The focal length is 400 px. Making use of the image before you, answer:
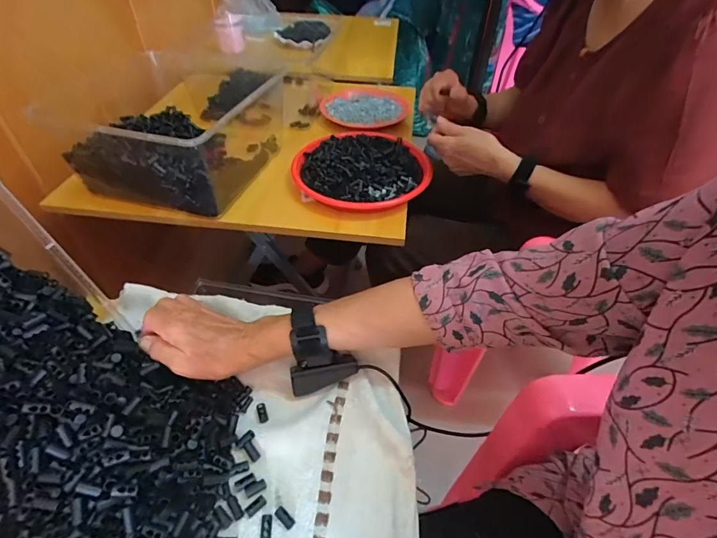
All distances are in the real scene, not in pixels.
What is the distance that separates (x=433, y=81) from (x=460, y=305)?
1.500 ft

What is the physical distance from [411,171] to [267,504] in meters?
0.542

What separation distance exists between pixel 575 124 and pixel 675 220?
439 mm

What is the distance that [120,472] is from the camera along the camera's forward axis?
1.039 ft

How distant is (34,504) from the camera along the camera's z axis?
11.67 inches

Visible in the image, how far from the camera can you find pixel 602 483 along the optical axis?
272mm

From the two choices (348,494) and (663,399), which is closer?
(663,399)

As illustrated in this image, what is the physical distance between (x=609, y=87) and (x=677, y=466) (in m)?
0.530

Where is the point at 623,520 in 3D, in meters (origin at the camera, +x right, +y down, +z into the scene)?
(0.174, 0.164, 0.258)

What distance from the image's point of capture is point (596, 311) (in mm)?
278

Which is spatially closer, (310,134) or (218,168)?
(218,168)

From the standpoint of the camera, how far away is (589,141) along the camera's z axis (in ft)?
1.885

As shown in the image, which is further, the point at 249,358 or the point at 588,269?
the point at 249,358

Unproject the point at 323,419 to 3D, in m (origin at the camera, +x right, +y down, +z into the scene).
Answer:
(-0.035, 0.151, 0.397)

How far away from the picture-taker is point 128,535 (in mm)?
304

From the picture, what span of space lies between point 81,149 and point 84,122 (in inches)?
11.28

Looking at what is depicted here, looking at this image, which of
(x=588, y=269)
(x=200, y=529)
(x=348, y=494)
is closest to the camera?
(x=588, y=269)

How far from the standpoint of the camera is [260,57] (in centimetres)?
119.7

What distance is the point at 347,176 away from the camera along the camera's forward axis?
658 millimetres

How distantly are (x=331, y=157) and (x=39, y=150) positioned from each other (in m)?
0.490

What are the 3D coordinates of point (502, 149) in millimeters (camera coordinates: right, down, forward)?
(213, -177, 586)

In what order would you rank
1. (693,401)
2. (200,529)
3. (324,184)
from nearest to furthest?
(693,401) < (200,529) < (324,184)

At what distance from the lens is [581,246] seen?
28.0cm
